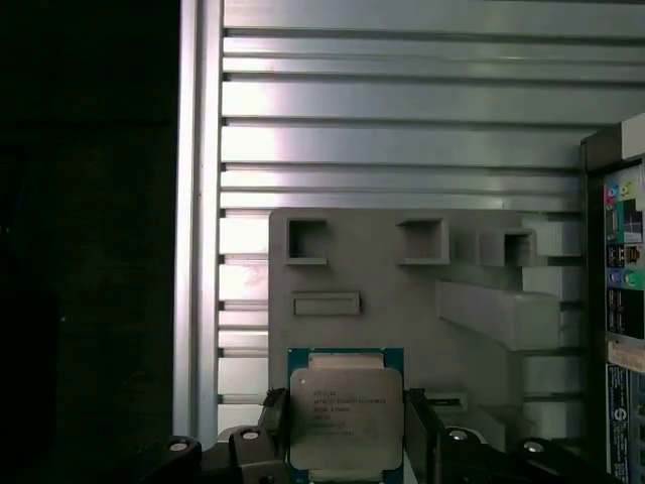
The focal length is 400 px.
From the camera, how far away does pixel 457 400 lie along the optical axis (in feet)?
1.05

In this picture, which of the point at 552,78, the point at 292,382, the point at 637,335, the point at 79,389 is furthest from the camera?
the point at 79,389

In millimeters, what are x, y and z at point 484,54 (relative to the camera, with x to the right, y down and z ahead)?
(145, -172, 353)

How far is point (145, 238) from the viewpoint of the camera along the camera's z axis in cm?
116.0

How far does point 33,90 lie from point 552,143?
1370 millimetres

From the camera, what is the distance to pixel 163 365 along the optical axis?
1.15m

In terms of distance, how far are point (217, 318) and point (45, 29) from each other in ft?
4.26

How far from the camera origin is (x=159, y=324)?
115.2 cm

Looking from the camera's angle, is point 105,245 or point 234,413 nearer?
point 234,413

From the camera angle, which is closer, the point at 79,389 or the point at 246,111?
the point at 246,111

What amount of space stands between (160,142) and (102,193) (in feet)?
0.74

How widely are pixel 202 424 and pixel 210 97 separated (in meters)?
0.28

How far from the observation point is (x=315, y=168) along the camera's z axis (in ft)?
1.14

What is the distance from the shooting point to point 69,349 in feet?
3.77

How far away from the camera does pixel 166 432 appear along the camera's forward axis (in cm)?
113.6

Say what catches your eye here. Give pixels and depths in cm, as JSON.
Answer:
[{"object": "cpu", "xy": [346, 415], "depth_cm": 15.0}, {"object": "grey fixture", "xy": [403, 291], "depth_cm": 33.9}]

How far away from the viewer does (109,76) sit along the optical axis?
3.795 ft

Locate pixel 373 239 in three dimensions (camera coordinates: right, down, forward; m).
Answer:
(0.044, -0.007, 0.340)
